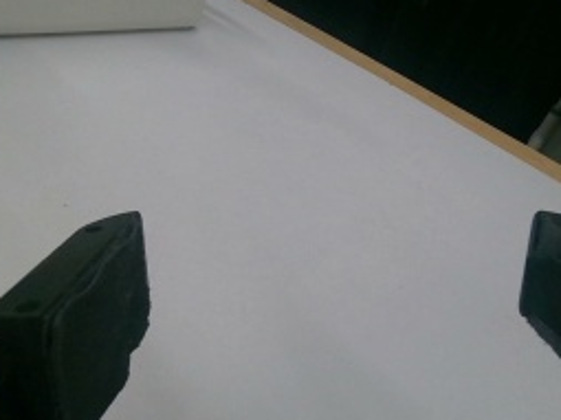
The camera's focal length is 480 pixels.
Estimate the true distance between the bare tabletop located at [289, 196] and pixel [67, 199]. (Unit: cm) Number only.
11.6
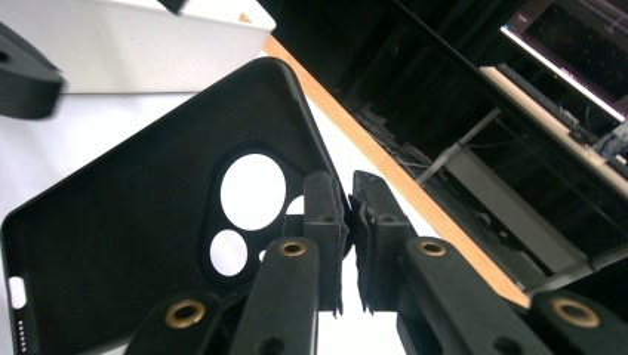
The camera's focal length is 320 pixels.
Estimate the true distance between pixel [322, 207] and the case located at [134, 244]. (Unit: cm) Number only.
7.0
